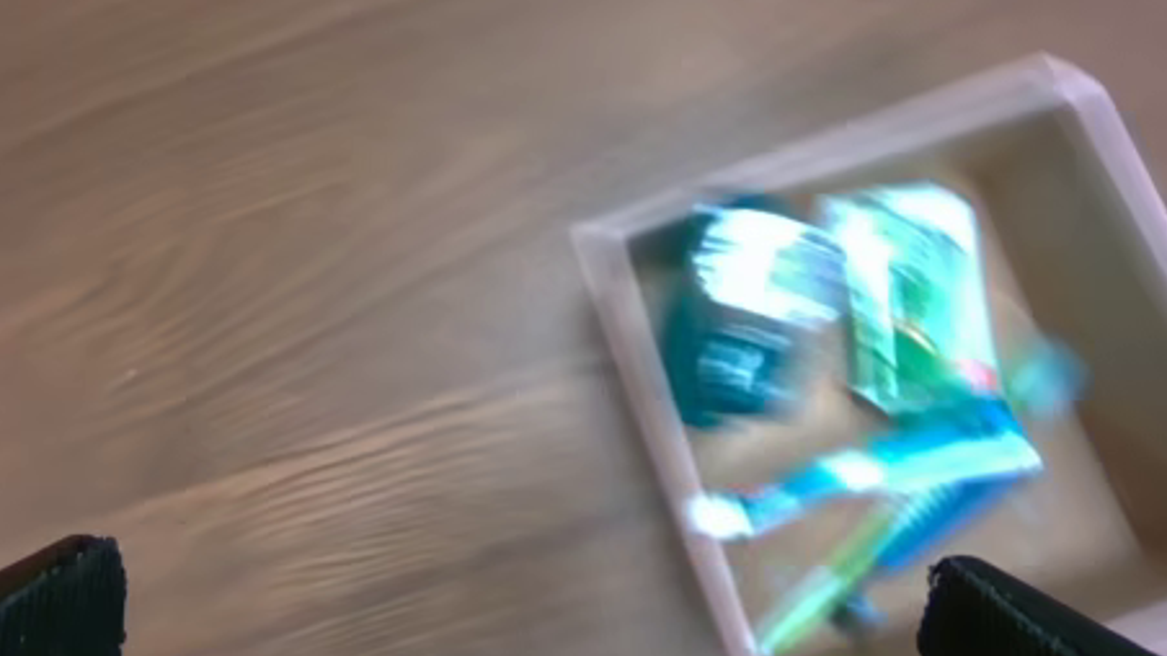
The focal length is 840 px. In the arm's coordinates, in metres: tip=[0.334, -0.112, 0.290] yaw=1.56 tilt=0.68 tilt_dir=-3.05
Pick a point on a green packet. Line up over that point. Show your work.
Green packet: at (904, 231)
Going straight down, the gripper lands at: (568, 505)
Gap right in the picture ≈ 0.149 m
Gap up in the picture ≈ 0.118 m
Picture right, in the arm's axes = (cos(yaw), sin(yaw)) = (cos(1.56), sin(1.56)) = (0.011, 1.000)
Picture up, in the arm's axes = (-sin(yaw), cos(yaw)) = (-1.000, 0.011)
Move = gap right × picture right + gap up × picture up = 0.149 × (0.011, 1.000) + 0.118 × (-1.000, 0.011) = (-0.116, 0.150) m
New position = tip + move = (0.334, -0.112) + (-0.116, 0.150) = (0.218, 0.038) m
Distance to move = √((-0.116)² + 0.150²) = 0.190 m
Already lined up (within 0.02 m)? 0.190 ≥ 0.02, so no
